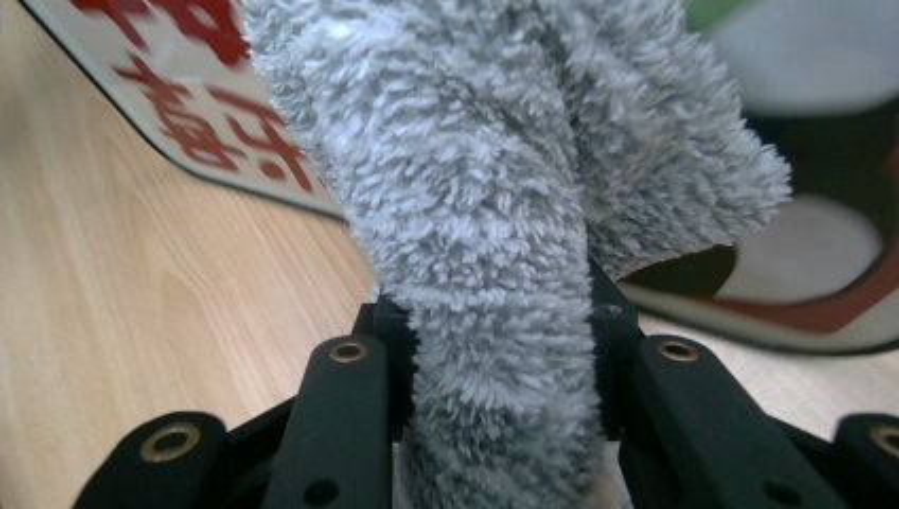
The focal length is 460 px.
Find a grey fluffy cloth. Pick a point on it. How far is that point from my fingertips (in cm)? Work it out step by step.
Where the fingertips would meet: pixel (484, 289), depth ≈ 11.2 cm
Grey fluffy cloth: pixel (526, 141), depth ≈ 7.2 cm
Ahead = object depth − fingertip depth = 7.2 − 11.2 = -4.0 cm
Right of the fingertips ≈ 0.3 cm
Down from the fingertips ≈ -2.6 cm
Straight-line distance = √(ahead² + right² + down²) = √((-4.0)² + 0.3² + (-2.6)²) = 4.8 cm
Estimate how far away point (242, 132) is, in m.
0.180
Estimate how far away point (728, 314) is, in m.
0.143
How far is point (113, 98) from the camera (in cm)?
20.5
